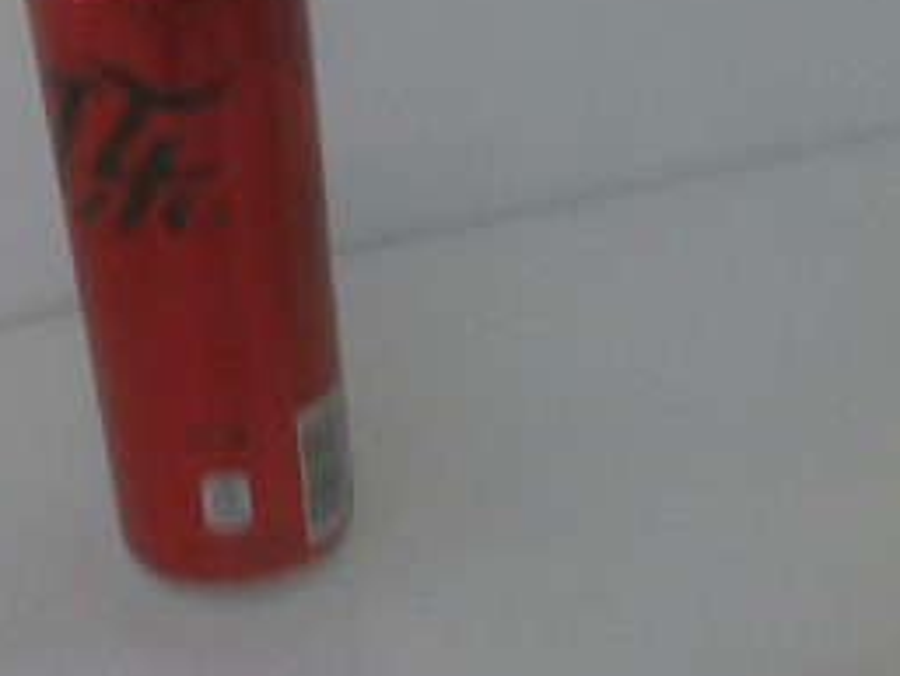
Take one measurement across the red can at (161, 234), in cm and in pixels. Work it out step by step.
Actual span ≈ 5.0 cm
Edges: (72, 246), (322, 214)
Span in pixels = √((322 − 72)² + (246 − 214)²) = 252 px
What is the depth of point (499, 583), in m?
0.368
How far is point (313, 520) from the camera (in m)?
0.342
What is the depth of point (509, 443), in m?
0.419
